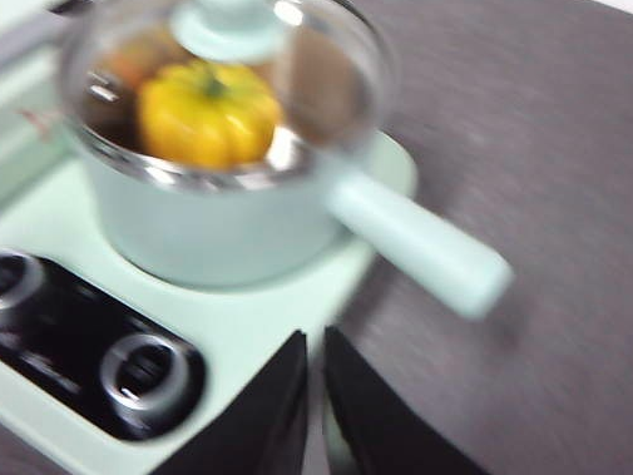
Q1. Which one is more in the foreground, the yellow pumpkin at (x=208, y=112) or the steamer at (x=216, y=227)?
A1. The closer one is the steamer.

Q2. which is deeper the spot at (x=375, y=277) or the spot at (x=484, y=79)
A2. The spot at (x=484, y=79) is further away.

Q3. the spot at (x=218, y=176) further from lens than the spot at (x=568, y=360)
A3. nope

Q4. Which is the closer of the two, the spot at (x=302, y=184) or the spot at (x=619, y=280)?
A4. The spot at (x=302, y=184) is nearer the lens.

